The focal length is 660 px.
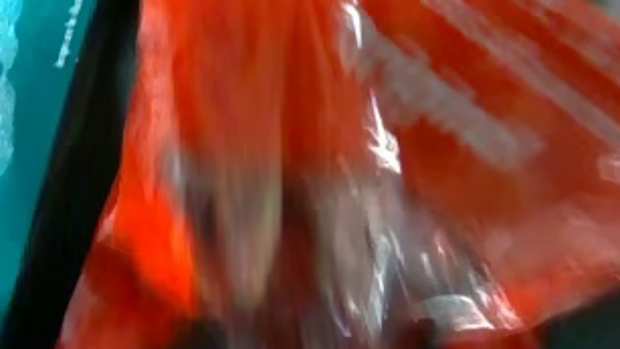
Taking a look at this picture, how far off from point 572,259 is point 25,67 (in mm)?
91

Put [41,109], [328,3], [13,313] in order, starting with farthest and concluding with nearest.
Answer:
[13,313], [41,109], [328,3]

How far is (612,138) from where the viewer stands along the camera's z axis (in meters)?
0.084

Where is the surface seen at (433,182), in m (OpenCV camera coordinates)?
(0.016, 0.001, 0.086)

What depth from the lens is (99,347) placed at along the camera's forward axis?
9.2 centimetres

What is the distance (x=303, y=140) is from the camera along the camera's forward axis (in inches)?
3.29

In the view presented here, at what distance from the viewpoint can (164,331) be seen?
0.089 m

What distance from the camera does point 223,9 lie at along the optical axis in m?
0.080

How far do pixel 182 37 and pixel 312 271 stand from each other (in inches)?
1.36

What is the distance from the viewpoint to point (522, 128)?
0.273 feet

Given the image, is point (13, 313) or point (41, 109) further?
point (13, 313)

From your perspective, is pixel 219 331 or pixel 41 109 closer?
pixel 219 331

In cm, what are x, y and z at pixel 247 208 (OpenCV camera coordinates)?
(-0.8, 0.4, 8.6)

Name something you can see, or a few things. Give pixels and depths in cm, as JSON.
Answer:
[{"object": "red snack packet", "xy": [453, 61], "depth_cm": 8.0}]

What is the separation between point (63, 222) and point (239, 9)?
0.073 m

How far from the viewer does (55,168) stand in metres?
0.122

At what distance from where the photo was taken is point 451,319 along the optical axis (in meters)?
0.089

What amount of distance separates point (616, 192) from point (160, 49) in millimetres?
63
